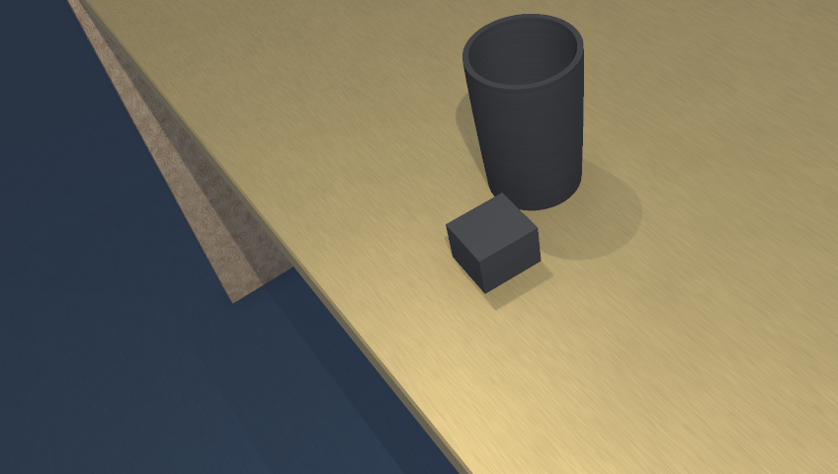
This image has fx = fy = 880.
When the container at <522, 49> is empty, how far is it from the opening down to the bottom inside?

13 centimetres

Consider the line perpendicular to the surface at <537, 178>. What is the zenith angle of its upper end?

87°

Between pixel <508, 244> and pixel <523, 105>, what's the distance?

10 centimetres

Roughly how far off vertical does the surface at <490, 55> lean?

1°

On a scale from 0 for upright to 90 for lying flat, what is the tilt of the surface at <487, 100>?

1°

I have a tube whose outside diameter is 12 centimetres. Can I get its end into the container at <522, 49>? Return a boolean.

False

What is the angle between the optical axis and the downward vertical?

42°

